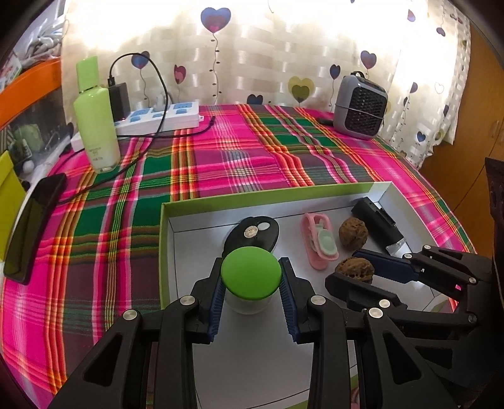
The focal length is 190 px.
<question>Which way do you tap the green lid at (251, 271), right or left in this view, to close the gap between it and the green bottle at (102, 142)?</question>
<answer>Left</answer>
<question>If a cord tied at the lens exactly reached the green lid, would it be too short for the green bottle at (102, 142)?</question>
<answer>Yes</answer>
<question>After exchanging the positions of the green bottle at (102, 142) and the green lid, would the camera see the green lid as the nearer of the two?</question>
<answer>No</answer>
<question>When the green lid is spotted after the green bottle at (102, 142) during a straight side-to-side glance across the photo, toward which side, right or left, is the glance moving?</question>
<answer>Right</answer>
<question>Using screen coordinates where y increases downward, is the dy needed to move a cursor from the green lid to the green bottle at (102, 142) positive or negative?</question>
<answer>Negative</answer>
